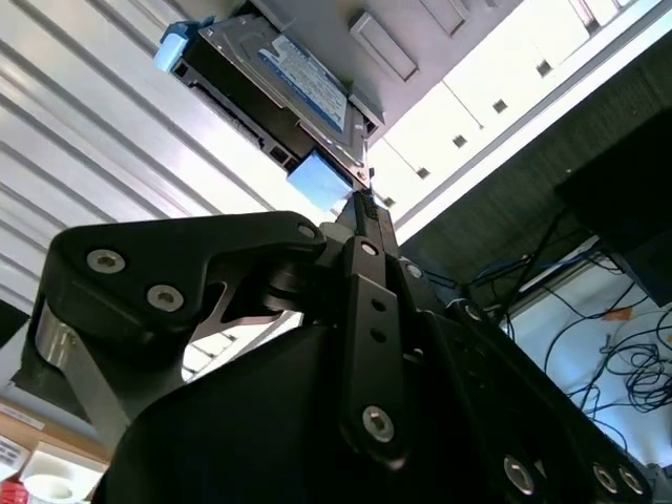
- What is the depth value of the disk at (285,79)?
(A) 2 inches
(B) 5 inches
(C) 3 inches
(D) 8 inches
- D
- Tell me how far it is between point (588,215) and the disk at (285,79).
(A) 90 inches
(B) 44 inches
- B
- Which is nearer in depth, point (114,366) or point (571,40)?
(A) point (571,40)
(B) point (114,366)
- B
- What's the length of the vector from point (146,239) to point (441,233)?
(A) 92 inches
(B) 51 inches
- B
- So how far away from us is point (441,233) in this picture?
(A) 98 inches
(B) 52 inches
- B
